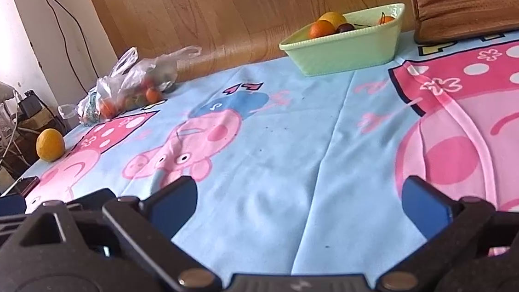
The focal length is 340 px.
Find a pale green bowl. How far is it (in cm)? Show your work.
Pixel: (348, 52)
Edges: (288, 56), (400, 31)
Size in the image = √((400 - 288)² + (56 - 31)²) = 115 px
Physical size ≈ 15.6 cm
Depth = focal length · physical size / size in the image = 340 · 15.6 / 115 = 46.1 cm
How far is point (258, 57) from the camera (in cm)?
68.3
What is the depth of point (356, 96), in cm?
37.1
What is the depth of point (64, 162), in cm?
51.1
